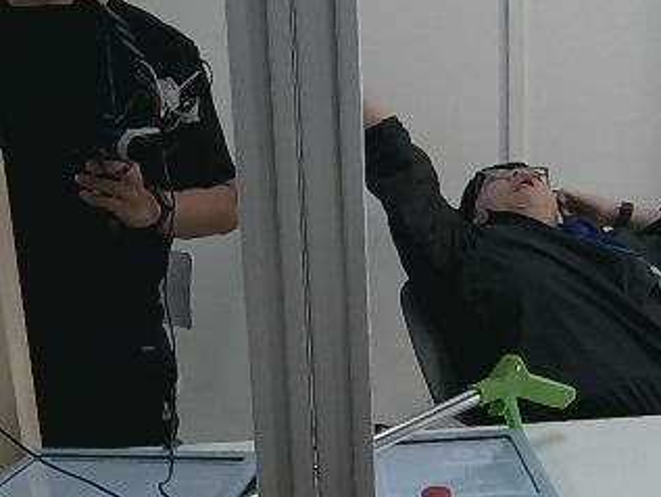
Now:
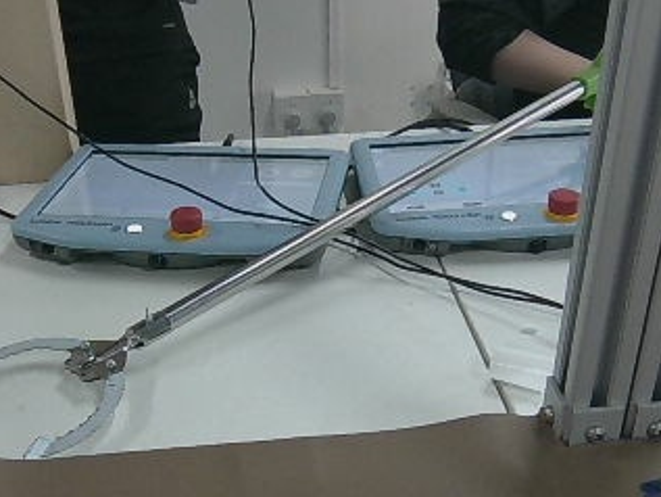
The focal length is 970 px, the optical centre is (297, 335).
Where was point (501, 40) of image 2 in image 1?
[447, 355]
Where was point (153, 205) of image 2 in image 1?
out of view
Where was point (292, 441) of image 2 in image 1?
out of view
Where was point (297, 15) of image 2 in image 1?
hidden
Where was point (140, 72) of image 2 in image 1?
[117, 386]
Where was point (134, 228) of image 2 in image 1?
out of view
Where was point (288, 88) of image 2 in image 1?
hidden
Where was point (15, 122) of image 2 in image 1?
out of view
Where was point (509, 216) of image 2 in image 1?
out of view
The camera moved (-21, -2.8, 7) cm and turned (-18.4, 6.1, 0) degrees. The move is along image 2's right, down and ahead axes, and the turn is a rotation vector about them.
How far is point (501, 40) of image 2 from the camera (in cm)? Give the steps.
Same point in image 1: (447, 355)
Lens distortion: small
With the camera's turn undone = (447, 355) rotated by (18.4, -6.1, 0) degrees = (346, 36)
Disparity in x = 346 − 501 = -155 px
Pixels from centre = 346 − 297 = 49 px
Depth = (focal length × move right − pixels from centre × move ahead) / disparity = (970 × (-21) − 49 × 7) / (-155) = (-20370 − 343) / (-155) = -20713 / (-155) = 133.6 cm
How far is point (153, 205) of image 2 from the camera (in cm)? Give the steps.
Same point in image 1: out of view, so can't triangulate
Estimated depth ≈ 92.6 cm
